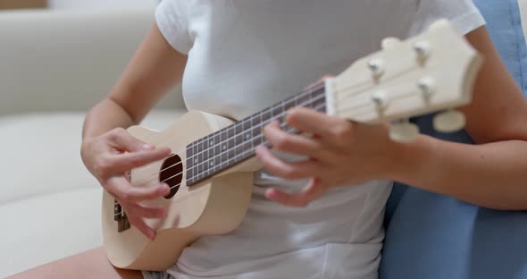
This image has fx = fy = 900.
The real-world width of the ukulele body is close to seventeen centimetres.
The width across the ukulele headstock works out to eight centimetres.
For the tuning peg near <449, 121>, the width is two centimetres.
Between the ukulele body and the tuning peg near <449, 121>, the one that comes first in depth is the tuning peg.
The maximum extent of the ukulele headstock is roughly thirteen centimetres.
